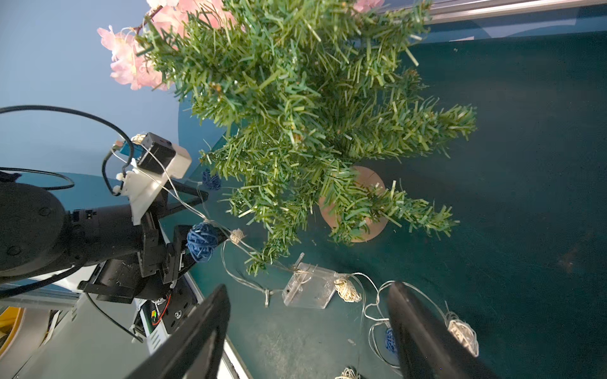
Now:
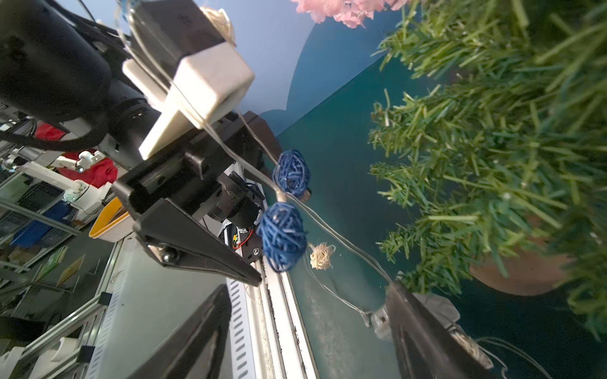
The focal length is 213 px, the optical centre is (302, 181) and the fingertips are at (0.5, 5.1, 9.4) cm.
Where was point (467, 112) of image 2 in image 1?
[258, 138]
